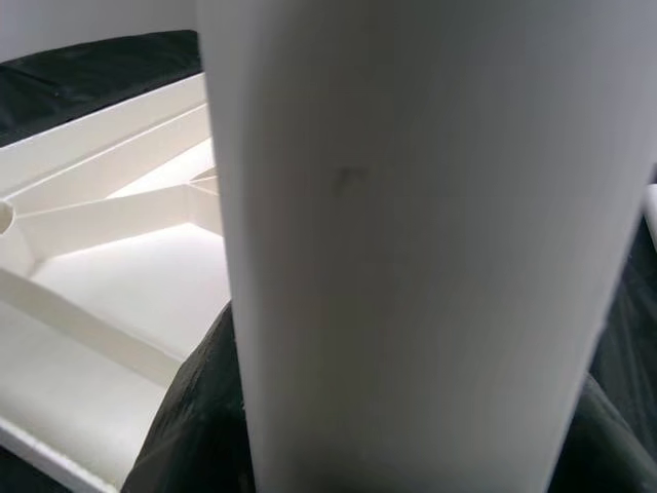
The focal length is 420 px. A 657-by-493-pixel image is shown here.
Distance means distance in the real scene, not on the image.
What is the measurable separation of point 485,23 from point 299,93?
0.021 m

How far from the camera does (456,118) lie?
0.150 feet

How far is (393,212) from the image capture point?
50mm

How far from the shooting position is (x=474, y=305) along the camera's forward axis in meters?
0.054

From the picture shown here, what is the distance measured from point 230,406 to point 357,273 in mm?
28

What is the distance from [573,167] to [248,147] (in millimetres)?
41

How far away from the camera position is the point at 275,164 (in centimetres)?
5.3

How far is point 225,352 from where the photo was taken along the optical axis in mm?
67

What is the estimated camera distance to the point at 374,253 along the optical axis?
0.172 feet

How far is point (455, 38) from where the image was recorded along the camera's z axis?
0.043 metres

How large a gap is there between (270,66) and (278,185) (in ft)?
0.047

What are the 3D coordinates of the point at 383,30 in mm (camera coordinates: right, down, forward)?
(6, -22, 44)

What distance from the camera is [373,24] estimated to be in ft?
0.143

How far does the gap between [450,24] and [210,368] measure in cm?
5.7

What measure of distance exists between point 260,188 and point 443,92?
2.6cm

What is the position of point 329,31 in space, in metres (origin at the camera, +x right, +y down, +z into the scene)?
(0.000, -0.023, 0.045)

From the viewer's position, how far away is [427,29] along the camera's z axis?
4.3 cm

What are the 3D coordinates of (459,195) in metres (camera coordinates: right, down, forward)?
(0.015, -0.005, 0.049)
